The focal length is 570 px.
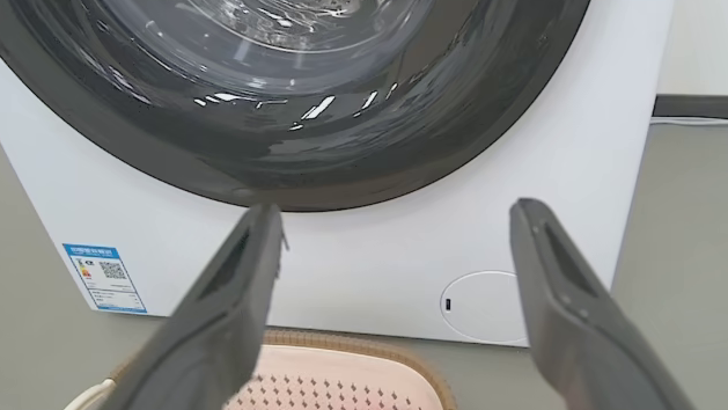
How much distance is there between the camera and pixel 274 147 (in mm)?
514

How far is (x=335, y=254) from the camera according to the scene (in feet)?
2.02

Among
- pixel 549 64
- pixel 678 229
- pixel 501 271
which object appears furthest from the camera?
pixel 678 229

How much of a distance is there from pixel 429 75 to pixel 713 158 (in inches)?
29.94

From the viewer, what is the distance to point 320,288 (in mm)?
659

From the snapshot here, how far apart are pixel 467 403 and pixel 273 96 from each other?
0.39 meters

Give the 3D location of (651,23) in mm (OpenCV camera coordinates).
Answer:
(216, -136, 411)

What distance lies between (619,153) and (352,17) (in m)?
0.26

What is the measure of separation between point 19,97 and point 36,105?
0.02 meters

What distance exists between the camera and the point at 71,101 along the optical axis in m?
0.51

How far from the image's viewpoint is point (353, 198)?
52.7 cm

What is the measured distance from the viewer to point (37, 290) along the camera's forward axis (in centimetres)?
86.5

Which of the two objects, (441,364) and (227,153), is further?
(441,364)

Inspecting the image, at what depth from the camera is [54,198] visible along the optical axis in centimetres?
64.3

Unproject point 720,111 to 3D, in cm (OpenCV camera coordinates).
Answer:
(69.9, -18.2, 107.2)

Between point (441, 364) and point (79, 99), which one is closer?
point (79, 99)

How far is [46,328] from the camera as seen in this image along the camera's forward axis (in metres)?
0.80

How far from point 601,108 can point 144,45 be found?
1.300 feet

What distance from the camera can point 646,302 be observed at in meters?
0.73

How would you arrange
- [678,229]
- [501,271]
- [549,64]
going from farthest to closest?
[678,229]
[501,271]
[549,64]

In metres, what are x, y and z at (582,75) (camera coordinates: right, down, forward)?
(0.176, -0.104, 0.445)

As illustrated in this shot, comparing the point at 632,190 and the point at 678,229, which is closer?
the point at 632,190

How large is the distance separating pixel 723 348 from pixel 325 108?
54.8 cm
